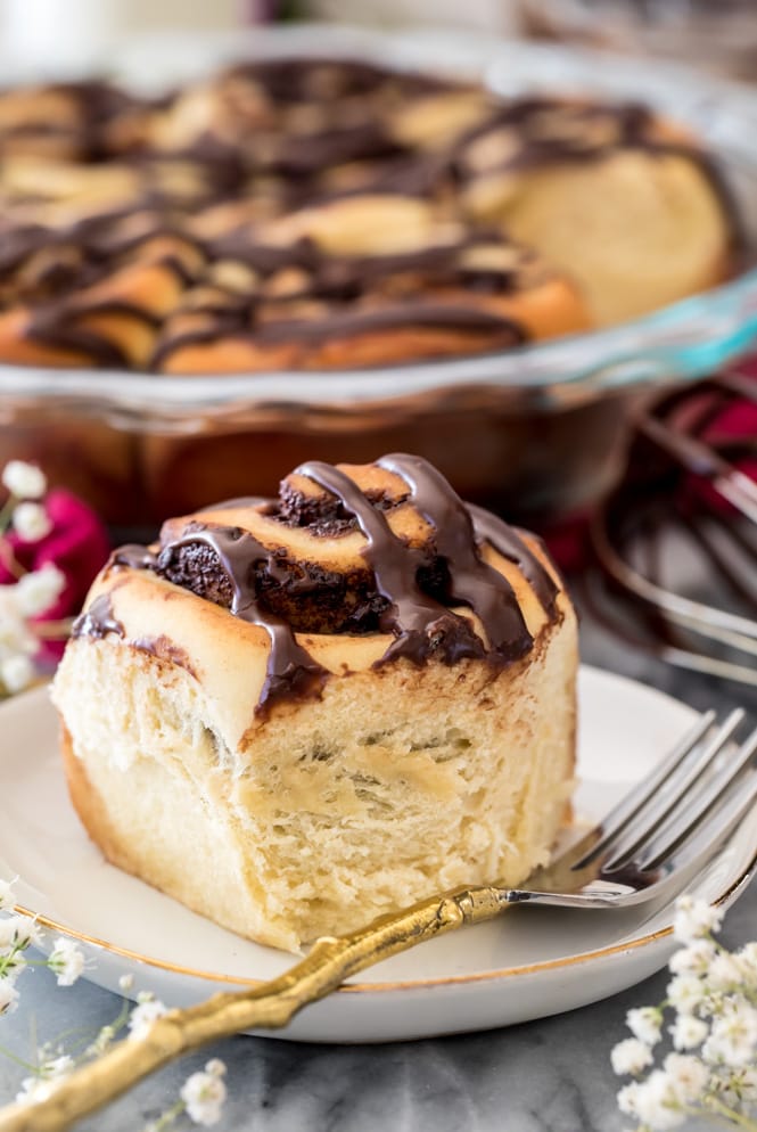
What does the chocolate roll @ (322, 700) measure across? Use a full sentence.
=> The span of the chocolate roll @ (322, 700) from edge to edge is 83 millimetres.
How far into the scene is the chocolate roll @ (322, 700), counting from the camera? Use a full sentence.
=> The chocolate roll @ (322, 700) appears at a camera distance of 357 millimetres.
